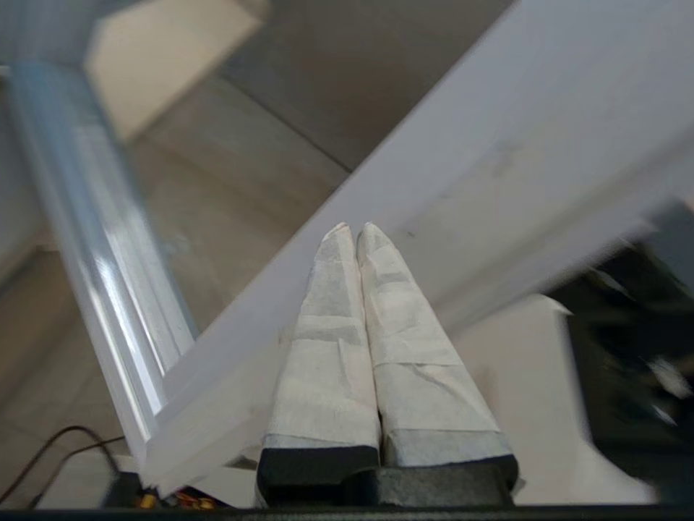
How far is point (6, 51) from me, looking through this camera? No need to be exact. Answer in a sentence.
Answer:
The depth of point (6, 51) is 38 centimetres.
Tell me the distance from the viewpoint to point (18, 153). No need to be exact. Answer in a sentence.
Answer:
Point (18, 153) is at a depth of 38 centimetres.
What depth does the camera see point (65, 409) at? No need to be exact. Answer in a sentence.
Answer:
Looking through the camera, point (65, 409) is about 101 centimetres away.
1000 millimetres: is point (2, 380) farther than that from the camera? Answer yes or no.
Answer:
No.
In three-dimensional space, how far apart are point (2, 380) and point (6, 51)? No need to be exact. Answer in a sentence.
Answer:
Between point (2, 380) and point (6, 51), the distance is 55 centimetres.
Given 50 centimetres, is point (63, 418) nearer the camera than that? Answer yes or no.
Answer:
No.
